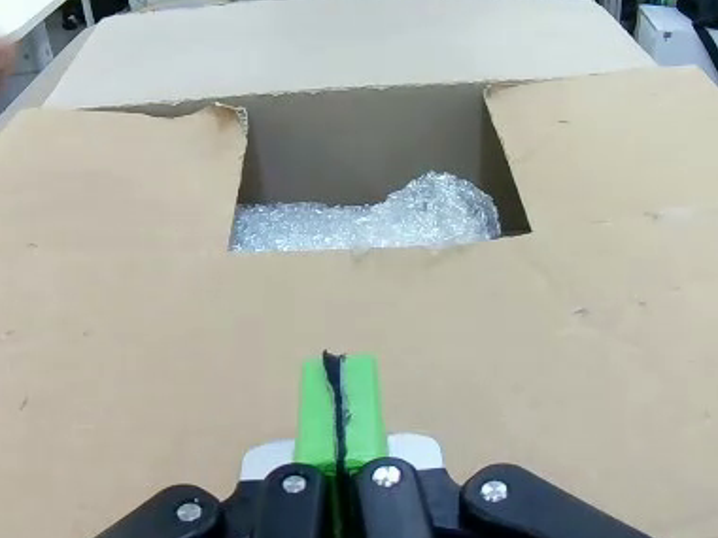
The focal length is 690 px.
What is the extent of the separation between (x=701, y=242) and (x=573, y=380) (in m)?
0.08

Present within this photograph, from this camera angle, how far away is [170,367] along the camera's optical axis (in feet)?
0.56

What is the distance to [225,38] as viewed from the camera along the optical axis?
38.1 cm

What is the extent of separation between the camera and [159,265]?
203 mm

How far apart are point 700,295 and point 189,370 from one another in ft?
0.50

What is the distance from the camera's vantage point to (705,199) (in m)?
0.23

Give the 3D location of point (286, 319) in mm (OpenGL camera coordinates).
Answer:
(-20, -14, -186)

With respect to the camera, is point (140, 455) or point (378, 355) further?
point (378, 355)

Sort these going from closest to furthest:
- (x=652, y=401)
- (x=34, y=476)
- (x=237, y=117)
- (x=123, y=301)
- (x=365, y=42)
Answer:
(x=34, y=476), (x=652, y=401), (x=123, y=301), (x=237, y=117), (x=365, y=42)

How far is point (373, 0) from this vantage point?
420mm

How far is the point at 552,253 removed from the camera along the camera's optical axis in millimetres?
216

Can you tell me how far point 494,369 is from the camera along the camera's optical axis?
176 mm

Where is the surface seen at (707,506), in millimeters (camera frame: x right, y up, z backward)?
(82, -56, -139)

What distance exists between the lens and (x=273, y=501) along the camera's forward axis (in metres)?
0.10

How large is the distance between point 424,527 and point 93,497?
82 millimetres

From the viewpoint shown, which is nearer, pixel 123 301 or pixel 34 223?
pixel 123 301

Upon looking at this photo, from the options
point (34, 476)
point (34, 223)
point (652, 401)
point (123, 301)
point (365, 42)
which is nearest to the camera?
point (34, 476)

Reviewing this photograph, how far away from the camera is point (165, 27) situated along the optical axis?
40.4 cm

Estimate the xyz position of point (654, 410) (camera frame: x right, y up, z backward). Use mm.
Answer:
(77, -38, -165)

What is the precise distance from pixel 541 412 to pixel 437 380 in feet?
0.09

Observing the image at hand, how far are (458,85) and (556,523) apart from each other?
265 mm

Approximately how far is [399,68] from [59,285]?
0.688ft
